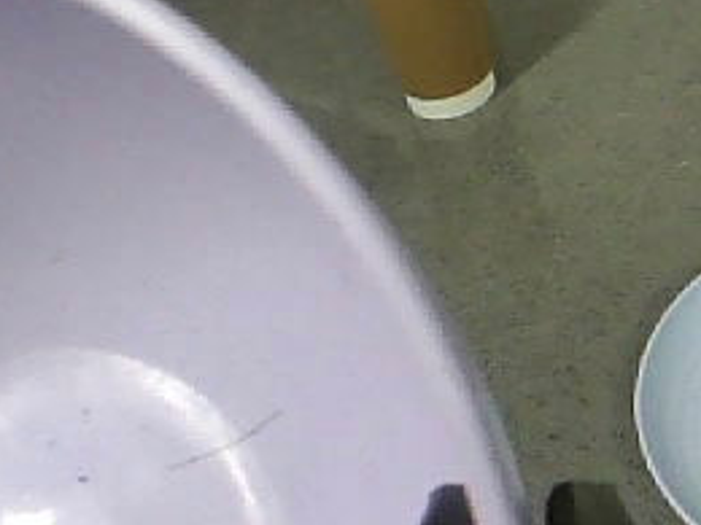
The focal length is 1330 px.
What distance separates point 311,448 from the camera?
15.8cm

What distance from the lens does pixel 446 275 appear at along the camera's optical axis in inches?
28.66

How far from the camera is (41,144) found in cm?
15.3

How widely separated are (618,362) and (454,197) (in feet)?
0.57

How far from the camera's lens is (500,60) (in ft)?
2.86

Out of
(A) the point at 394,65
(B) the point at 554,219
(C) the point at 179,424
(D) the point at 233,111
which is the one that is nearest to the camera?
(D) the point at 233,111

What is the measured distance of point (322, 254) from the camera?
0.476 ft

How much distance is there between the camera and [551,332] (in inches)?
26.44

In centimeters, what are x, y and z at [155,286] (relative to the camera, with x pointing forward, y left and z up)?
(16.2, 2.3, -0.3)

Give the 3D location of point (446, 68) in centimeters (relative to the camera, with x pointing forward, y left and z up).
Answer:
(81.0, -5.8, 11.9)

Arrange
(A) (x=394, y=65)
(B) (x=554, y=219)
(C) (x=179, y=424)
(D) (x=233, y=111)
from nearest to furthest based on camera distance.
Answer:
(D) (x=233, y=111) < (C) (x=179, y=424) < (B) (x=554, y=219) < (A) (x=394, y=65)

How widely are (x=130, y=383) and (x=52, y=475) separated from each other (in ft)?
0.05

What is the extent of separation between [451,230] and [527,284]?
0.231 ft

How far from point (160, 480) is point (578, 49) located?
2.386 ft

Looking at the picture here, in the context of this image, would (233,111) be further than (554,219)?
No

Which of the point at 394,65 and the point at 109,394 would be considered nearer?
the point at 109,394

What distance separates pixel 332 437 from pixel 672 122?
25.72 inches

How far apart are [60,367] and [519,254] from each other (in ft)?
1.85

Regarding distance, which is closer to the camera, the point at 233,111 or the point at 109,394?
the point at 233,111

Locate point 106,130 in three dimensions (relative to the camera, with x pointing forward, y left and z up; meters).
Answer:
(0.148, 0.026, 0.014)

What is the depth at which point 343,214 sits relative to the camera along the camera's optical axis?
0.383 ft

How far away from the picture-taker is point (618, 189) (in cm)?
74.1

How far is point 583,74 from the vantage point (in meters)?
0.83
